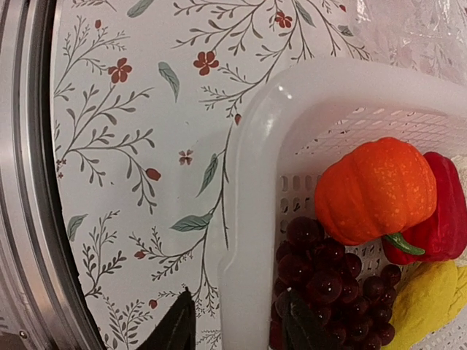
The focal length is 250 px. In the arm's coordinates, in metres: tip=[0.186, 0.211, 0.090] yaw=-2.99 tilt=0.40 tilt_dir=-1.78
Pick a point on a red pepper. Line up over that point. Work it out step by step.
Red pepper: at (441, 235)
Spot straight below the gripper: (237, 300)
Gap right in the image ≈ 0.142 m
Gap up in the image ≈ 0.005 m
Image right, in the arm's axes = (cos(yaw), sin(yaw)) = (cos(-2.99), sin(-2.99)) = (-0.989, -0.151)
Image up, in the arm's axes = (-sin(yaw), cos(yaw)) = (0.151, -0.989)
Move = gap right * image right + gap up * image up = 0.142 * (-0.989, -0.151) + 0.005 * (0.151, -0.989) = (-0.140, -0.026) m
Goal = tip + move = (0.186, 0.211) + (-0.140, -0.026) = (0.046, 0.185) m
Length of the move = sqrt((-0.140)^2 + (-0.026)^2) = 0.142 m
Lined up already (within 0.02 m)? 0.142 >= 0.02, so no
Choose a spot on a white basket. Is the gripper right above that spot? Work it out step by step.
White basket: at (323, 107)
Spot straight below the gripper: (237, 300)
Gap right in the image ≈ 0.029 m
Gap up in the image ≈ 0.075 m
Image right, in the arm's axes = (cos(yaw), sin(yaw)) = (cos(-2.99), sin(-2.99)) = (-0.989, -0.151)
Image up, in the arm's axes = (-sin(yaw), cos(yaw)) = (0.151, -0.989)
Move = gap right * image right + gap up * image up = 0.029 * (-0.989, -0.151) + 0.075 * (0.151, -0.989) = (-0.017, -0.079) m
Goal = tip + move = (0.186, 0.211) + (-0.017, -0.079) = (0.169, 0.132) m
Length of the move = sqrt((-0.017)^2 + (-0.079)^2) = 0.081 m
Lined up (within 0.02 m)? 0.081 >= 0.02, so no
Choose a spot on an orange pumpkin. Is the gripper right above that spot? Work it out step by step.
Orange pumpkin: at (378, 192)
Spot straight below the gripper: (237, 300)
Gap right in the image ≈ 0.071 m
Gap up in the image ≈ 0.040 m
Image right, in the arm's axes = (cos(yaw), sin(yaw)) = (cos(-2.99), sin(-2.99)) = (-0.989, -0.151)
Image up, in the arm's axes = (-sin(yaw), cos(yaw)) = (0.151, -0.989)
Move = gap right * image right + gap up * image up = 0.071 * (-0.989, -0.151) + 0.040 * (0.151, -0.989) = (-0.064, -0.050) m
Goal = tip + move = (0.186, 0.211) + (-0.064, -0.050) = (0.122, 0.161) m
Length of the move = sqrt((-0.064)^2 + (-0.050)^2) = 0.081 m
Lined up (within 0.02 m)? 0.081 >= 0.02, so no
